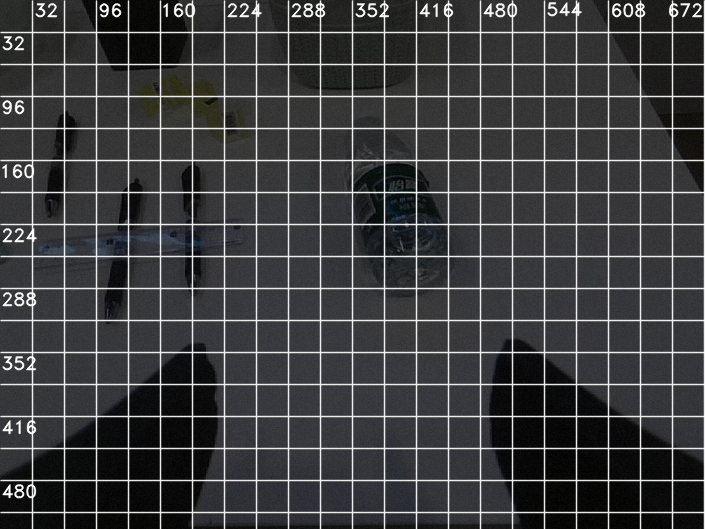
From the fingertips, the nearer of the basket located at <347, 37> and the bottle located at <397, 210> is the bottle.
